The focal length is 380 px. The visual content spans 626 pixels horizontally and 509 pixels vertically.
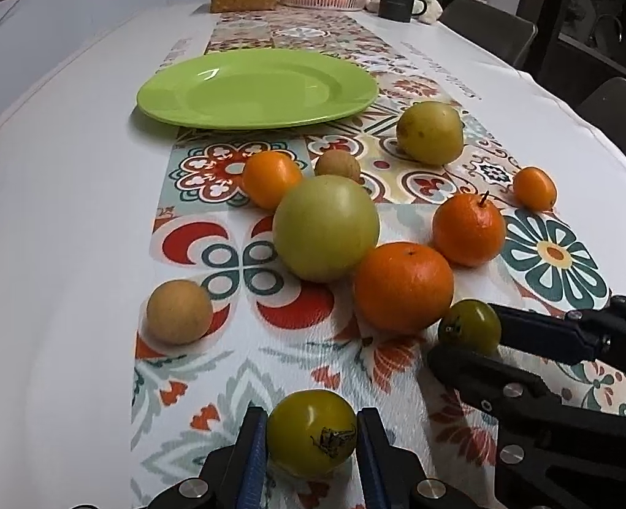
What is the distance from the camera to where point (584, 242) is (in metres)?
0.23

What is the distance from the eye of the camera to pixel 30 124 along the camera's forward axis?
12.75 inches

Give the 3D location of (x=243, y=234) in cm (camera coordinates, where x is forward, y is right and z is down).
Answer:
(20.0, -3.7, -1.1)

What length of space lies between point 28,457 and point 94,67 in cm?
56.1

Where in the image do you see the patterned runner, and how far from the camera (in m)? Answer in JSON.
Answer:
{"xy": [218, 250], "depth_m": 0.190}

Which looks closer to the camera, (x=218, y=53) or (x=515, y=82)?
(x=218, y=53)

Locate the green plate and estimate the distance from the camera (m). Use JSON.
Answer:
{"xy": [255, 90], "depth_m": 0.336}

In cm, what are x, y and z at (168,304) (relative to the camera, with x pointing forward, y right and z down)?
(13.8, -5.6, 1.8)

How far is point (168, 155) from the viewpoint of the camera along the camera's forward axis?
0.841 ft

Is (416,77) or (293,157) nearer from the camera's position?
(293,157)

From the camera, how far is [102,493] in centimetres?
10.2

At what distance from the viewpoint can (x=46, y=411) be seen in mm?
121

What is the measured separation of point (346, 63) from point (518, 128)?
0.661 feet

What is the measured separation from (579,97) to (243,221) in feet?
8.04

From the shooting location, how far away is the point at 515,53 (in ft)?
2.20

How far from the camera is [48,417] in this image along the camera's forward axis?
0.390 ft

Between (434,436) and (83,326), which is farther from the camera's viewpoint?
(83,326)

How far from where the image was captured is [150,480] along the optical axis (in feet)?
0.36

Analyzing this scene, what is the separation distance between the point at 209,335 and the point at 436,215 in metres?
0.13
